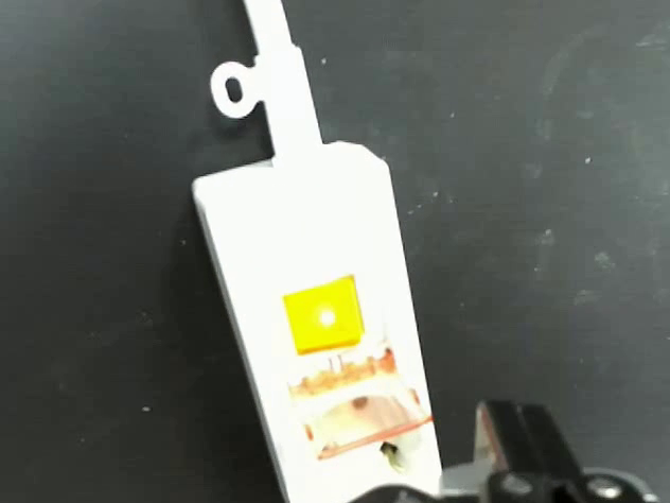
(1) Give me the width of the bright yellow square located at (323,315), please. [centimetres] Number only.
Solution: 2.1
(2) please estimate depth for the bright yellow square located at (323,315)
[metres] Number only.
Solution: 0.232
